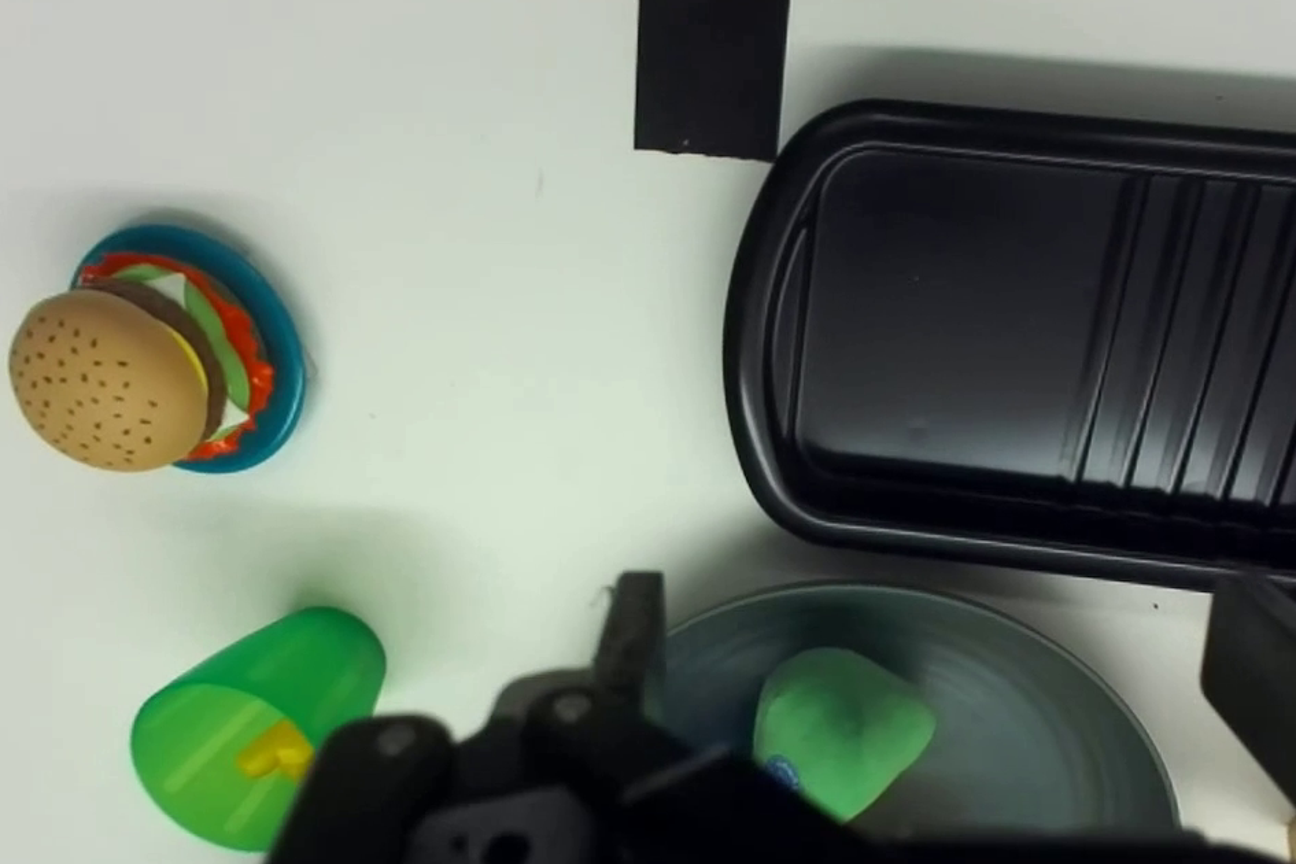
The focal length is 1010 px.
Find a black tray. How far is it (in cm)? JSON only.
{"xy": [952, 310], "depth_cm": 35.4}
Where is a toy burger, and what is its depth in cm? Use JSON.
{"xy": [129, 365], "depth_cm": 33.9}
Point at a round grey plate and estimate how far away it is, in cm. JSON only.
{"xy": [1036, 728], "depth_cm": 41.0}
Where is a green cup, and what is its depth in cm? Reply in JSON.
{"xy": [254, 734], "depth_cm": 41.9}
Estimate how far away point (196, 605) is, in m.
0.452
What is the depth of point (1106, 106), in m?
0.326
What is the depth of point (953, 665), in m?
0.403
